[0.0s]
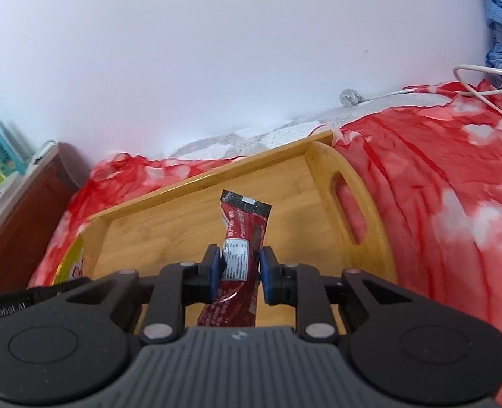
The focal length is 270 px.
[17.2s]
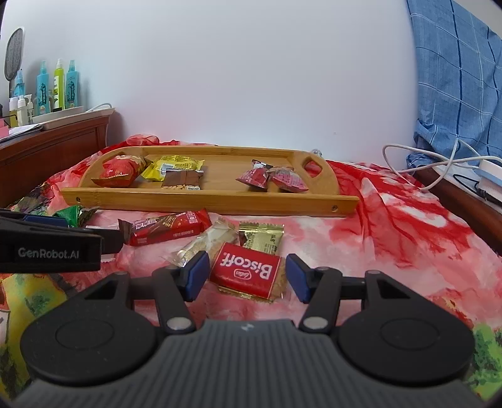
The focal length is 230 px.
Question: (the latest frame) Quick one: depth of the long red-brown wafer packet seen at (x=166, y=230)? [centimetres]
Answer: Depth: 20.7 cm.

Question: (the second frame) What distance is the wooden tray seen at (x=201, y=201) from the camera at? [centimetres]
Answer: Roughly 25.0 cm from the viewpoint.

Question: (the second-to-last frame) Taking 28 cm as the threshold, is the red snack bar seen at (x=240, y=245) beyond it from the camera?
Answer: no

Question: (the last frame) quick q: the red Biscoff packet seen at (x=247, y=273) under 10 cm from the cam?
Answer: no

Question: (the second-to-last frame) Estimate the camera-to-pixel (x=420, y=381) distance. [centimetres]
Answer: Somewhere near 3.8 cm.

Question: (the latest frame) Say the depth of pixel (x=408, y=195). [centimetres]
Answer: Roughly 38.2 cm from the viewpoint.

